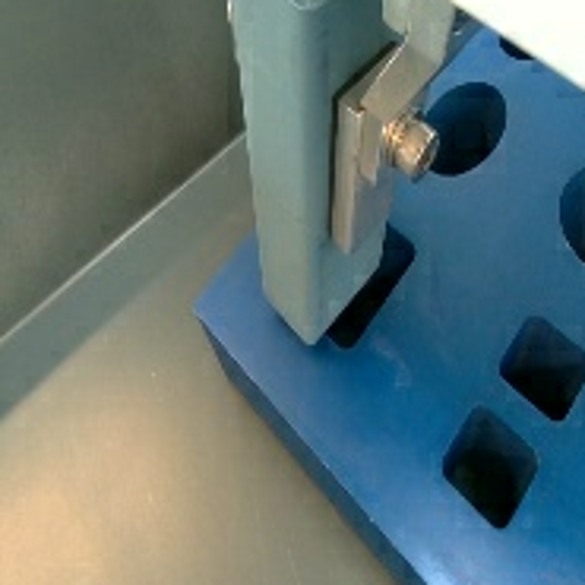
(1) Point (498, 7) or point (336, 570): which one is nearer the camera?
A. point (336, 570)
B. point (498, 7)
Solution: B
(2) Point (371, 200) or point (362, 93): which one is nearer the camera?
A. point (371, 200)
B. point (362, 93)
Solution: B
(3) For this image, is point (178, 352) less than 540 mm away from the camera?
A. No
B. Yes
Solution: B
